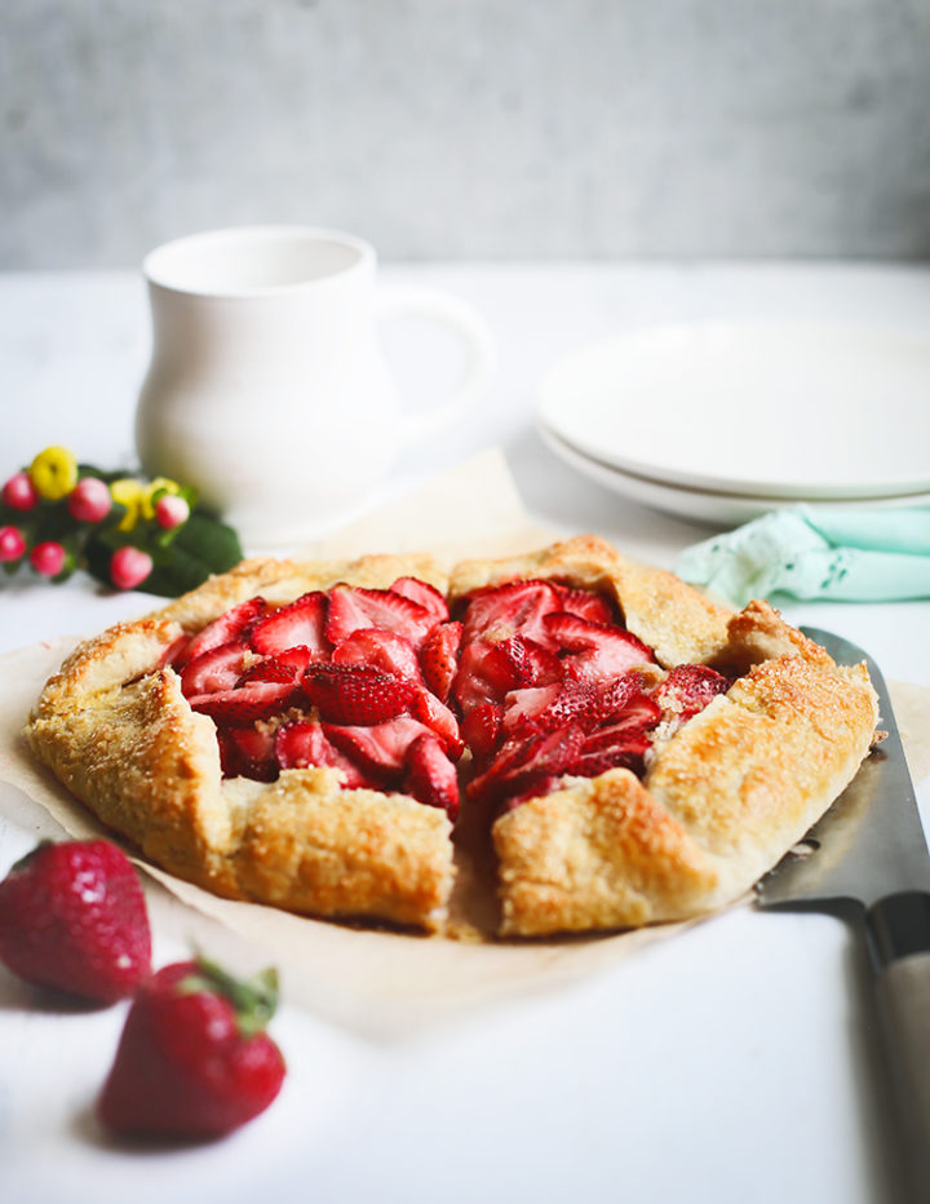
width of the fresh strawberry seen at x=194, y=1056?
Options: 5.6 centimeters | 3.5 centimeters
3.5 centimeters
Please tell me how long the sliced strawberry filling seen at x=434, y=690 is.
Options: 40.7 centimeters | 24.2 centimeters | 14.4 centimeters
14.4 centimeters
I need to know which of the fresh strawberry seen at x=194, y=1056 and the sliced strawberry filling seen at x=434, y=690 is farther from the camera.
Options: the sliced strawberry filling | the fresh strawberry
the sliced strawberry filling
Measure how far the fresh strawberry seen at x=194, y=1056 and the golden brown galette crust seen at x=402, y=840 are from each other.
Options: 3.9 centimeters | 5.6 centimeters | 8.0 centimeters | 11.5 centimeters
8.0 centimeters
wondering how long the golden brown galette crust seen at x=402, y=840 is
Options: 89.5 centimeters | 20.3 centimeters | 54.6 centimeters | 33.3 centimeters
20.3 centimeters
